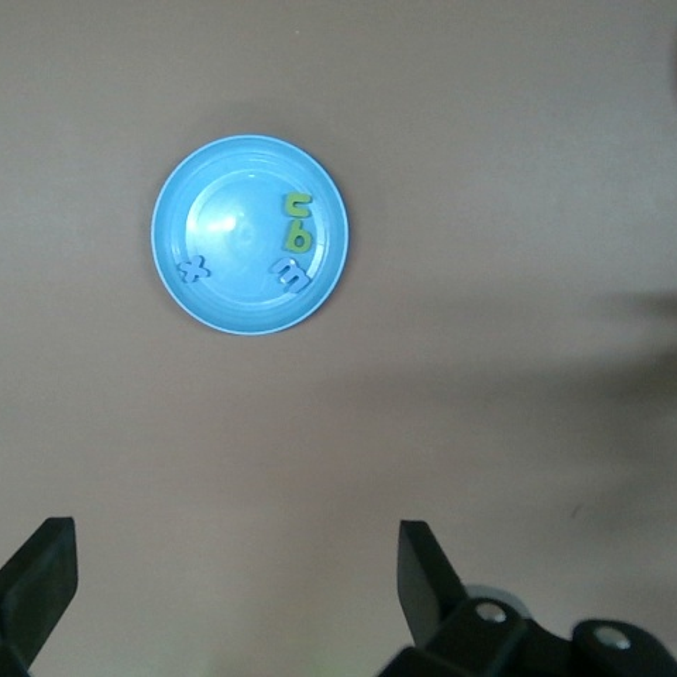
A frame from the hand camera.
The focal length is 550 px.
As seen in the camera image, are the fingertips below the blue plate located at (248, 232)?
yes

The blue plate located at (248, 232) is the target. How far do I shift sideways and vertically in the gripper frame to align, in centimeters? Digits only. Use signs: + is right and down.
[-1.4, -14.3]

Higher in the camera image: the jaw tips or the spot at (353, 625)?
the jaw tips

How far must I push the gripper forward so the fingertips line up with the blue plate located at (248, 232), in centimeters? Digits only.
42.1

